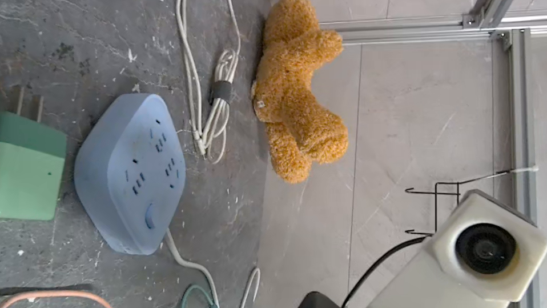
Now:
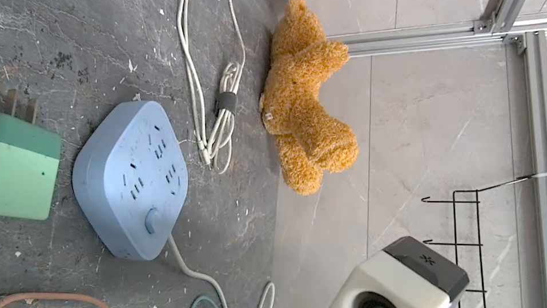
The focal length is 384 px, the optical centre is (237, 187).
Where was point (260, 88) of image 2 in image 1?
[252, 75]
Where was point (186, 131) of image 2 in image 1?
[182, 121]
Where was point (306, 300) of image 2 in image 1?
[290, 285]
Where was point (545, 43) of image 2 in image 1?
[530, 41]
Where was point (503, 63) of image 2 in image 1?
[489, 58]
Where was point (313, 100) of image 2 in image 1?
[305, 89]
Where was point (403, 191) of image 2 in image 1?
[387, 181]
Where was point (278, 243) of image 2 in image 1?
[264, 229]
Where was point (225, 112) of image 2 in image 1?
[220, 101]
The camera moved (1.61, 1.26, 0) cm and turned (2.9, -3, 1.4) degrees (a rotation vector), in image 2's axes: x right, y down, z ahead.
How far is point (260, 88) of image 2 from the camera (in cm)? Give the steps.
Match in image 1: (252, 75)
Lens distortion: small, but non-square pixels can throw off triangulation
Depth by eye ≈ 65.9 cm
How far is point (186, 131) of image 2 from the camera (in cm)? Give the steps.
Match in image 1: (182, 121)
Lens distortion: small
Without the rotation = (182, 121) rotated by (-2.9, 3, -1.4) degrees = (201, 142)
Disparity in x = 201 - 186 = 15 px
Pixels from centre = 201 - 237 = -36 px
Depth = (focal length × move right - pixels from centre × move ahead) / disparity = (384 × 1.61 - (-36) × 0) / 15 = (618.24 - 0) / 15 = 618.24 / 15 = 41.2 cm
